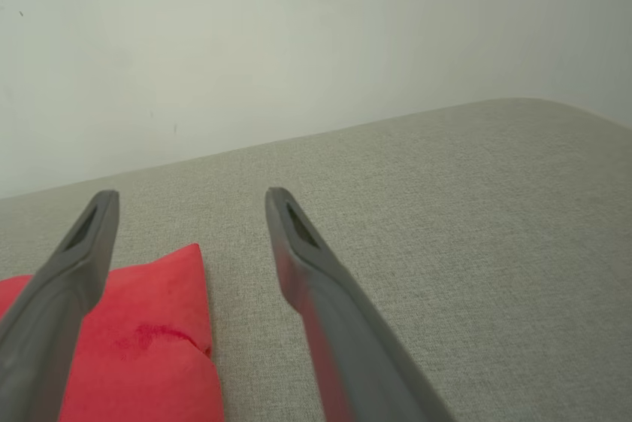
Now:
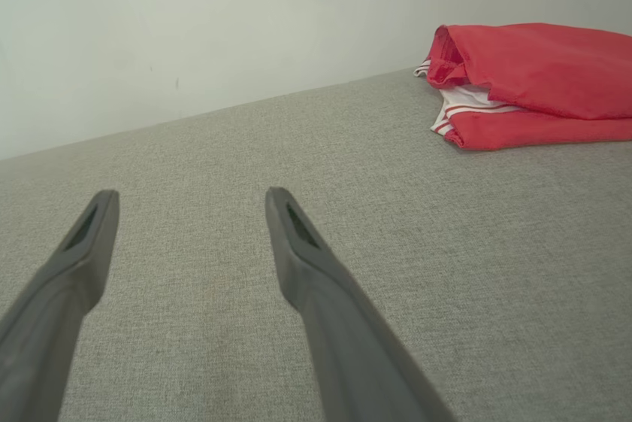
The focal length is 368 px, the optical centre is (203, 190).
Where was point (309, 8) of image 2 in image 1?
[299, 62]
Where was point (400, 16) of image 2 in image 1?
[384, 69]
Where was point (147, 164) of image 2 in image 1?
[142, 206]
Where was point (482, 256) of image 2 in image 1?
[452, 299]
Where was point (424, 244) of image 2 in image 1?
[398, 287]
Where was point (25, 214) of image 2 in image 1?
[22, 252]
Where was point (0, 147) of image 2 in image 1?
[2, 185]
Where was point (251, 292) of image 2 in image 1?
[234, 332]
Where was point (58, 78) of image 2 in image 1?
[62, 122]
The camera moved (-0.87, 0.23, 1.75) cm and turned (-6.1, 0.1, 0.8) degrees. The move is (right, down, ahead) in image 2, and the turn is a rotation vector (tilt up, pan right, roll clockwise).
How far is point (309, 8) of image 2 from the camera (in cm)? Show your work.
Same point in image 1: (299, 62)
Lens distortion: small
Corrected for the turn = (299, 62) rotated by (6.1, -0.1, -0.8) degrees = (300, 15)
Shift in x = 300 - 309 = -9 px, too small to triangulate
Depth ≈ 53.8 cm
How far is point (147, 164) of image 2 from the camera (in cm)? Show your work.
Same point in image 1: (142, 206)
Lens distortion: small
Corrected for the turn = (142, 206) rotated by (6.1, -0.1, -0.8) degrees = (141, 168)
Shift in x = 141 - 147 = -6 px, too small to triangulate
Depth ≈ 37.8 cm
